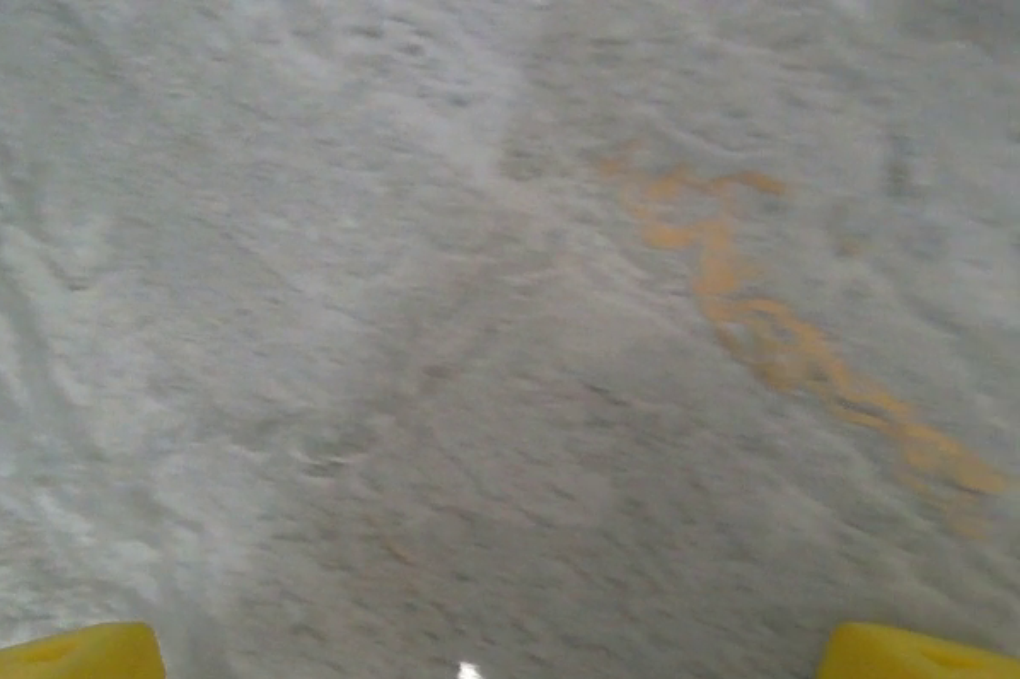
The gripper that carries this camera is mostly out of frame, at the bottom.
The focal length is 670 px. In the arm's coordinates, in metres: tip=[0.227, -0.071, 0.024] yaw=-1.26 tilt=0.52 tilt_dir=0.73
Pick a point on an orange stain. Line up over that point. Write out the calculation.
Orange stain: pixel (787, 350)
Where the gripper would land: (510, 634)
Offset right in the picture: about 0.041 m
Offset up in the picture: about 0.043 m
Picture right, in the arm's axes = (cos(yaw), sin(yaw)) = (cos(-1.26), sin(-1.26)) = (0.306, -0.952)
Picture up, in the arm's axes = (-sin(yaw), cos(yaw)) = (0.952, 0.306)
Move = offset right * picture right + offset up * picture up = 0.041 * (0.306, -0.952) + 0.043 * (0.952, 0.306) = (0.053, -0.026) m
Target = tip + move = (0.227, -0.071) + (0.053, -0.026) = (0.280, -0.097) m
Distance to move = sqrt(0.053^2 + (-0.026)^2) = 0.059 m
Lined up already (within 0.02 m)? 0.059 >= 0.02, so no
